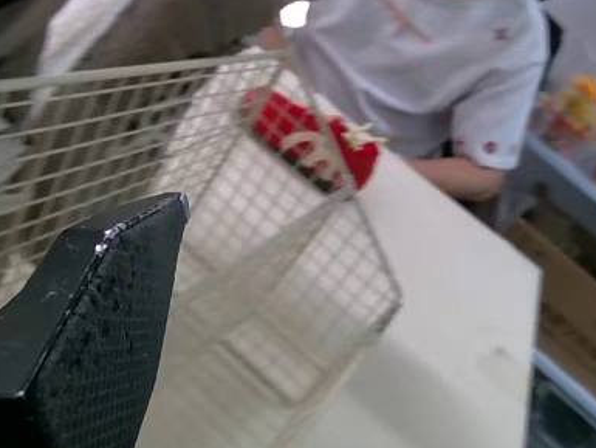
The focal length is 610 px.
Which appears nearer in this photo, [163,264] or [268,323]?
[163,264]

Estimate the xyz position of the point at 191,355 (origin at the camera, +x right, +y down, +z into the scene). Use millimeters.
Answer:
(-65, 80, 392)

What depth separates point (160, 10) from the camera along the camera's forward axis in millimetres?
260

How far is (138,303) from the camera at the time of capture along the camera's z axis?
0.082 metres

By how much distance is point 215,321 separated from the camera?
1.346ft

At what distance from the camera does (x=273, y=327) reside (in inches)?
17.66

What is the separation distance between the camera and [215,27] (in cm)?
27.1

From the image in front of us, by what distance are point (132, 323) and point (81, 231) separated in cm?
1.3

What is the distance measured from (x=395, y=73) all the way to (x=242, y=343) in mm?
677

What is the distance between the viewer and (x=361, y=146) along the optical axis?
0.611 m

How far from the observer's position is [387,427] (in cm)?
43.4

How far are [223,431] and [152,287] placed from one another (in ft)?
0.975

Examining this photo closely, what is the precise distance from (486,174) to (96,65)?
87.7cm

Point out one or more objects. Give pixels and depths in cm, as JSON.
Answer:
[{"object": "person", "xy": [449, 11], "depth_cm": 91.5}]

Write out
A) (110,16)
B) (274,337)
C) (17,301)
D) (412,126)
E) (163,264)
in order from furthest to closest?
(412,126), (274,337), (110,16), (163,264), (17,301)

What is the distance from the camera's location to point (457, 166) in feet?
3.424

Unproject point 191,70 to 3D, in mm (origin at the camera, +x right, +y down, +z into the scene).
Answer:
(-50, -72, 285)
